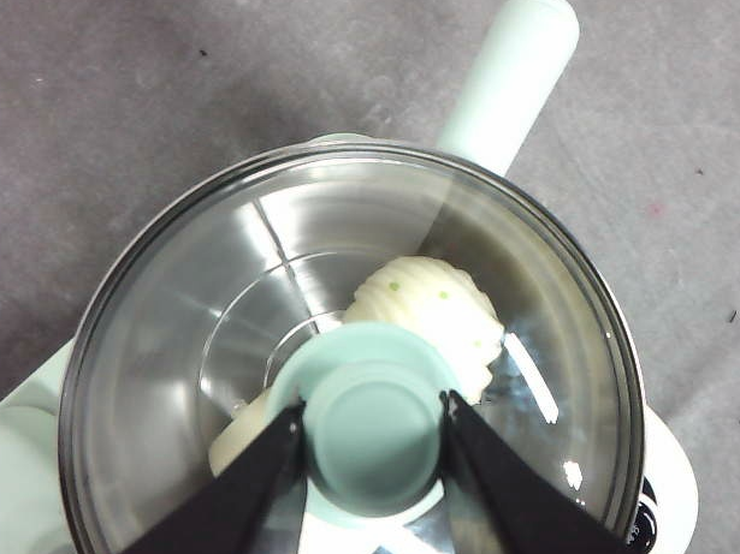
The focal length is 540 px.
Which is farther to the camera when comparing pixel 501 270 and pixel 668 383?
pixel 668 383

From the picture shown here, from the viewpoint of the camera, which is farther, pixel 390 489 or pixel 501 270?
pixel 501 270

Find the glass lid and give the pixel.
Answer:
(197,304)

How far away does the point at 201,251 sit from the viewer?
159 mm

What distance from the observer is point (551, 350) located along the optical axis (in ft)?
0.541

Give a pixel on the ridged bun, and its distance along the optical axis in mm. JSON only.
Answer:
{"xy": [433, 301], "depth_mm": 181}

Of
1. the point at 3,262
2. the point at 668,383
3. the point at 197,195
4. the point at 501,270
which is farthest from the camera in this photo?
the point at 668,383

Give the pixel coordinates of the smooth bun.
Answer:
(243, 435)

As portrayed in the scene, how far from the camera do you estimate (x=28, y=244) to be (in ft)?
0.937

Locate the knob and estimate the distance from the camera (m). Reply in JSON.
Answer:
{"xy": [371, 422], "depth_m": 0.106}

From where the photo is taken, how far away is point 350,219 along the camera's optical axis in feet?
0.570

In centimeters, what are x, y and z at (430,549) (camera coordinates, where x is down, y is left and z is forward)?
(7.9, -1.7, 15.7)

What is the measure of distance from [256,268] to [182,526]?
0.349 ft

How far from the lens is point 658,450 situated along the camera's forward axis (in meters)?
0.247

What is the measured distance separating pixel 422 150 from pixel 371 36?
18.6 centimetres

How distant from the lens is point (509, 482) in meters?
0.083

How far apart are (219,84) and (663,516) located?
30.8 cm

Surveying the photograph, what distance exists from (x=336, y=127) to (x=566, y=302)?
0.188 m

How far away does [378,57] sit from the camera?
0.314 m

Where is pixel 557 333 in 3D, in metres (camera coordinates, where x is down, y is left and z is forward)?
(0.017, -0.057, 0.164)

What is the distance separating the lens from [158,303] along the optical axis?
0.157 meters
